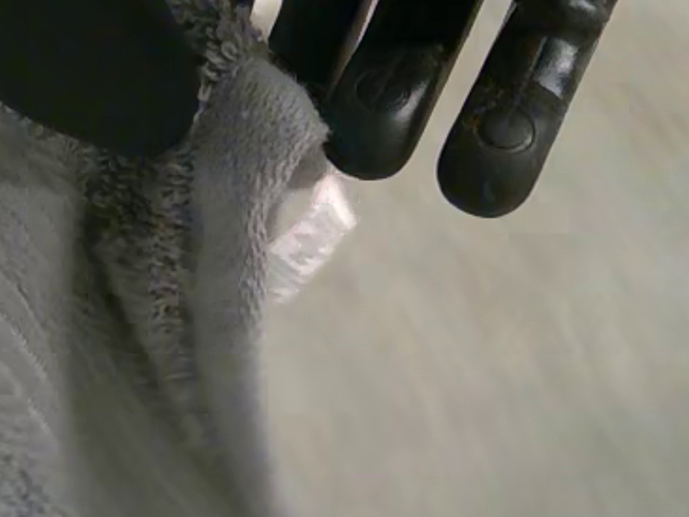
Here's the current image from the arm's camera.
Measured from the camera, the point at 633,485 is 56.6 centimeters away.
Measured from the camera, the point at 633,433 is 58.0 centimeters away.
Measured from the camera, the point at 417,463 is 61.2 centimeters away.
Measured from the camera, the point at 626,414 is 58.6 centimeters away.
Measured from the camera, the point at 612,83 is 70.0 centimeters away.
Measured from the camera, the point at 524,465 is 59.0 centimeters away.
